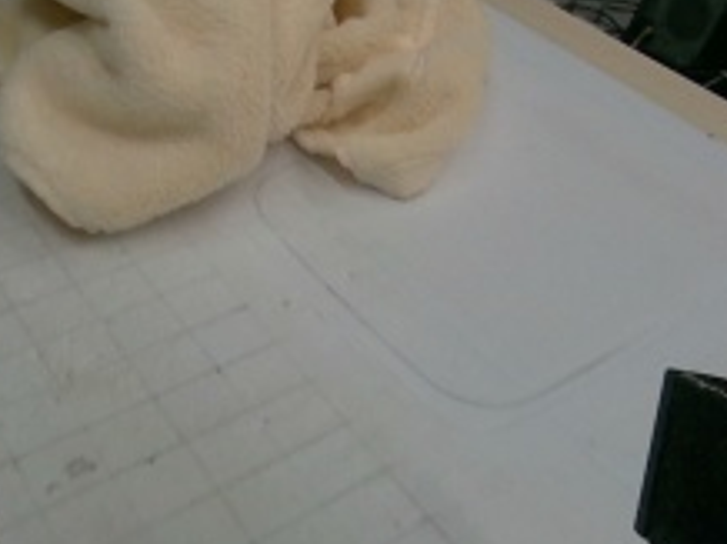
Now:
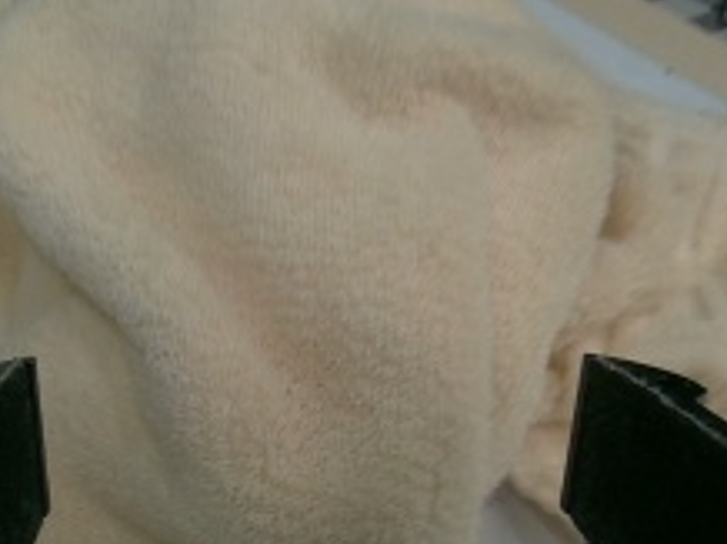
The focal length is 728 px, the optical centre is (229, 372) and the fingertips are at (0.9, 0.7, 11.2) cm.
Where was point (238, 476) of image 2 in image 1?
[151, 65]
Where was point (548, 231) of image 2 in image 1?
out of view
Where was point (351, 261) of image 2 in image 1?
out of view
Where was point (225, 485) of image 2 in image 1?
[145, 69]
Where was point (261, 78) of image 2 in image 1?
out of view
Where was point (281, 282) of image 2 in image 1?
out of view
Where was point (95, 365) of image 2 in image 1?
[74, 42]
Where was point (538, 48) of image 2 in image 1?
out of view
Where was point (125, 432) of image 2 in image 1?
[92, 71]
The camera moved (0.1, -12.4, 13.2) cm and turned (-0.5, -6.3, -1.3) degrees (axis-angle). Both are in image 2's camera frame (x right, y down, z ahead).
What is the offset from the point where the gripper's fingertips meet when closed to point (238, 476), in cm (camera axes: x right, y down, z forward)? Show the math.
In image 1: (151, 65)
Lens distortion: small
With the camera's turn undone = (151, 65) rotated by (0.5, 6.3, 1.3) degrees = (238, 58)
Shift in y = 58 − 476 = -418 px
Pixels from centre = 58 − 372 = -314 px
Depth = (focal length × move down − pixels from centre × move ahead) / shift = (728 × (-12.4) − (-314) × 13.2) / (-418) = (-9027.2 − (-4144.8)) / (-418) = -4882.4 / (-418) = 11.7 cm
Right of the camera = (x − centre x) × depth / focal length = (238 − 229) × 11.7 / 728 = 0.1 cm
Down from the camera = (y − centre y) × depth / focal length = (476 − 372) × 11.7 / 728 = 1.7 cm
From the fingertips = (right, down, depth) − fingertips = (0.1, 1.7, 11.7) − (0.9, 0.7, 11.2) = (-0.8, 1.0, 0.5) cm
Would closing now pinch that exact spot? maybe
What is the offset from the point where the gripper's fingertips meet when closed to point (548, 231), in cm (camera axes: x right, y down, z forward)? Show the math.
In image 1: out of view, so can't triangulate
Estimated depth ≈ 14.1 cm
Right of the camera = (x − centre x) × depth / focal length = (548 − 229) × 14.1 / 728 = 6.2 cm
Down from the camera = (y − centre y) × depth / focal length = (231 − 372) × 14.1 / 728 = -2.7 cm
From the fingertips = (right, down, depth) − fingertips = (6.2, -2.7, 14.1) − (0.9, 0.7, 11.2) = (5.3, -3.4, 2.9) cm
Would closing now pinch that exact spot? no
